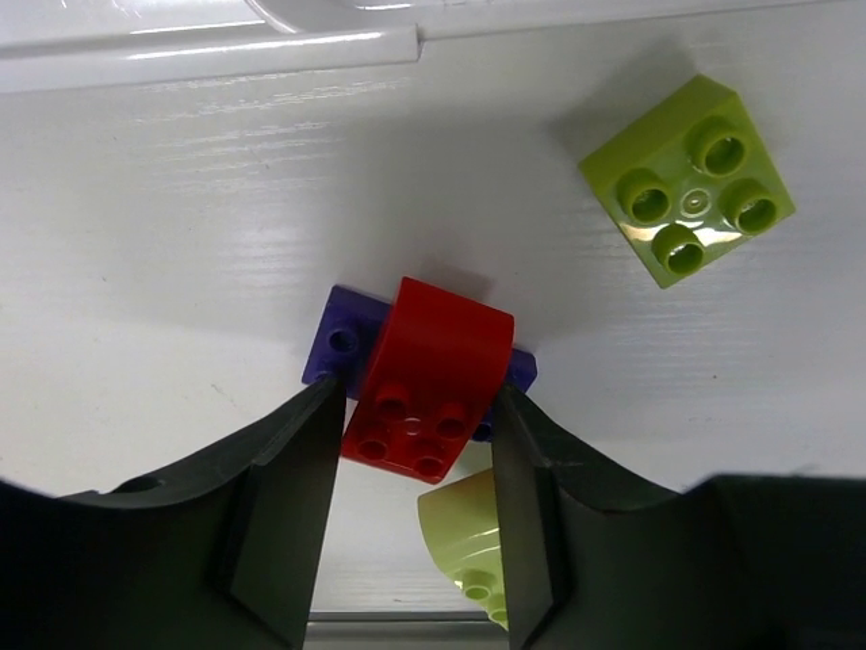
Considering the long yellow-green lego located at [458, 517] and the red lego located at [440, 358], the object farther from the gripper's fingertips is the long yellow-green lego.
Toward the long yellow-green lego located at [458, 517], the dark purple-blue lego located at [353, 317] must move in the image in this vertical direction: down.
With respect to the dark purple-blue lego located at [353, 317], the fingertips show up on the right side of the frame.
